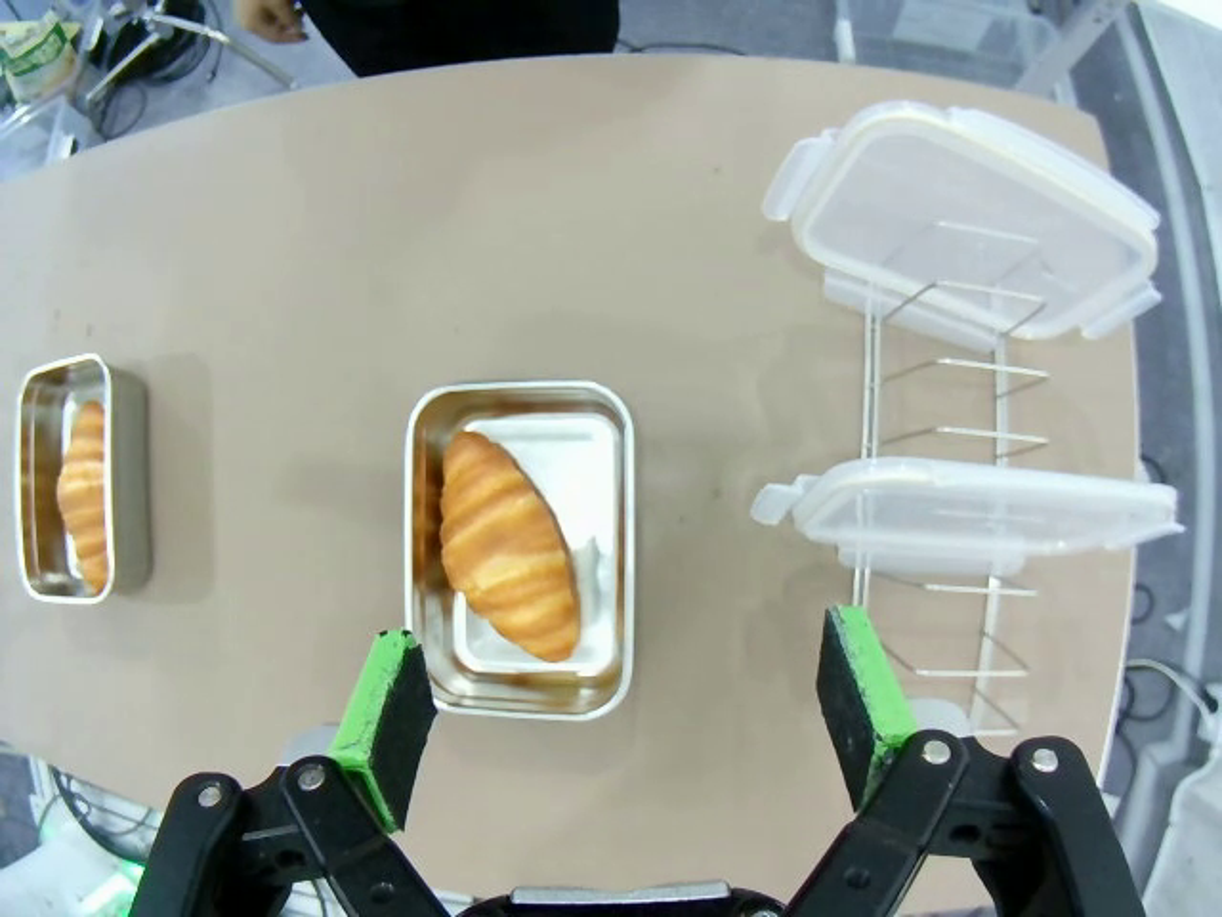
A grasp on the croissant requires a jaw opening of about 70 millimetres.
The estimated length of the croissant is 132 millimetres.
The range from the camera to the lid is 283 millimetres.
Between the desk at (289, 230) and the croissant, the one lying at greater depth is the desk.
